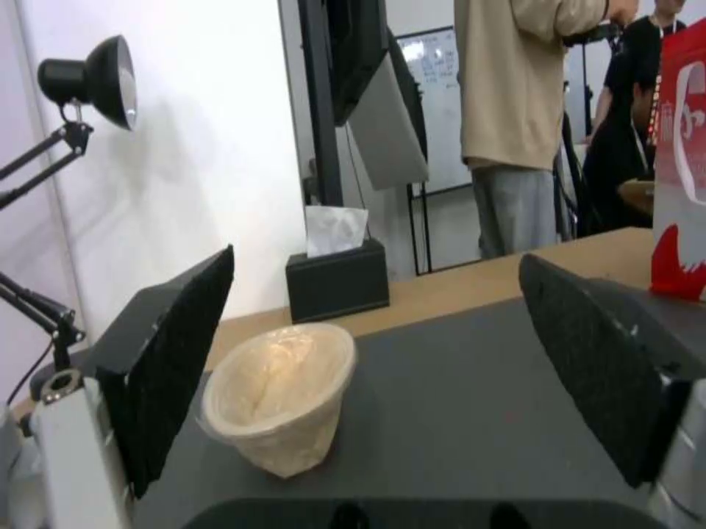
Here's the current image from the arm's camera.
the tissue box maximum length: 20 cm
nearer to lens (the tissue box / the takeout bag): the takeout bag
